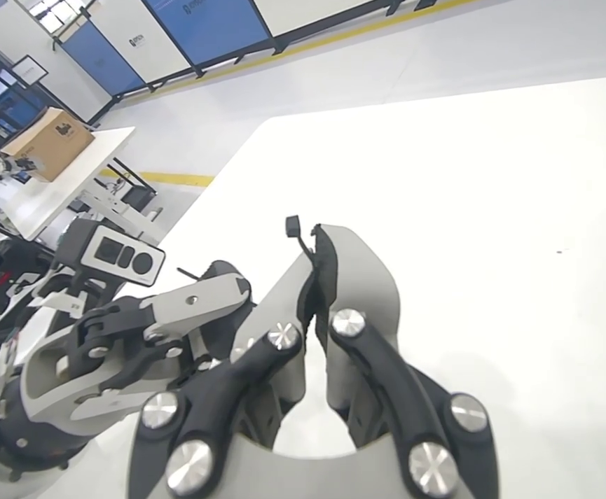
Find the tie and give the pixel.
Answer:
(293, 227)

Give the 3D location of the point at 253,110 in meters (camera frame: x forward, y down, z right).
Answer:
(2.418, -1.040, -0.337)

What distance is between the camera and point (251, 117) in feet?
7.793

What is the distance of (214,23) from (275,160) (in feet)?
11.036

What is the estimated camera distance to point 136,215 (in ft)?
5.119

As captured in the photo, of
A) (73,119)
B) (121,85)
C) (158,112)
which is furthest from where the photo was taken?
(121,85)

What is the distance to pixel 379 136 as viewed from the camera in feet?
1.471

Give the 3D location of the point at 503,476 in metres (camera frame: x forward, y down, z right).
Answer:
(0.187, 0.143, 0.127)

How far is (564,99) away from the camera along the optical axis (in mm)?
323

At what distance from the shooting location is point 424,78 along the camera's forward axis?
1617mm

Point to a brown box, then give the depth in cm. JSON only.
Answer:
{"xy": [48, 141], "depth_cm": 150.4}

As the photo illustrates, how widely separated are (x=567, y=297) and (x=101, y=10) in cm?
503.5

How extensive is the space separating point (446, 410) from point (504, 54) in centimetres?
186.7

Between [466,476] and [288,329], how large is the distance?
5.0 cm

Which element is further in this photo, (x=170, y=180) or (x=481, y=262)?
(x=170, y=180)

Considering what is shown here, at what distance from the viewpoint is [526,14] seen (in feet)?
4.844

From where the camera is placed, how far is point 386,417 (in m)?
0.070

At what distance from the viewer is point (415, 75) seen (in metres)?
1.671

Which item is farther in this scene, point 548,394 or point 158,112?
point 158,112
